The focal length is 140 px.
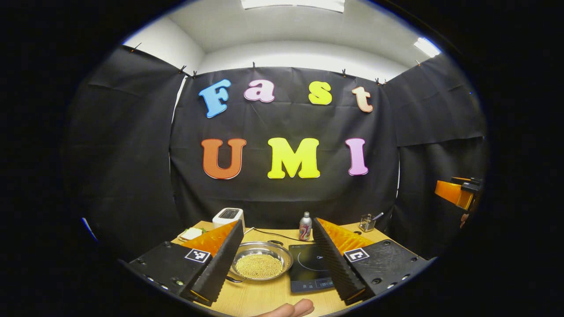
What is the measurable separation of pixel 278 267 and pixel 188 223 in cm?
78.4

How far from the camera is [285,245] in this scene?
0.563m

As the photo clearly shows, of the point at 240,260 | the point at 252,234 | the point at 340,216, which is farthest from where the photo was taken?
the point at 340,216

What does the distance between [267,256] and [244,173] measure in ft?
1.894

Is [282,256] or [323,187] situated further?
[323,187]

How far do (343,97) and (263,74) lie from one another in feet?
2.175

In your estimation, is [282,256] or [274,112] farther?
[274,112]

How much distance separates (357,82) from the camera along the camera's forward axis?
3.078 ft

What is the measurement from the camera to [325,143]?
900 mm

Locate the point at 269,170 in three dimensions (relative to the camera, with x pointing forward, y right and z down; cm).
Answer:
(87.7, -7.6, 6.5)

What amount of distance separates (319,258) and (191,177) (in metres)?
0.916

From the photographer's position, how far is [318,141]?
90.2 cm

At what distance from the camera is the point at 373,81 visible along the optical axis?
902 millimetres

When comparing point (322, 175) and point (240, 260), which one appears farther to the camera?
point (322, 175)

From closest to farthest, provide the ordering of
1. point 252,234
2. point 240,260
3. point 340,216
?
point 240,260 < point 252,234 < point 340,216

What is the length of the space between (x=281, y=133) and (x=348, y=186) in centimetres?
60.1

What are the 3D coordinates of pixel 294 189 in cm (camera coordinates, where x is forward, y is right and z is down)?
(87.3, 8.2, 20.5)

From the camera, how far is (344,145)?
0.901 meters

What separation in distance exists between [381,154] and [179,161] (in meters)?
1.444

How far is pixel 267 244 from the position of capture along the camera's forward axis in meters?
0.485

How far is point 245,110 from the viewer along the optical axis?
0.896m

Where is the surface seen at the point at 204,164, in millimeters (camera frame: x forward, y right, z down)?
(849, -522, 26)

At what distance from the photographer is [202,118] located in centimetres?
87.1
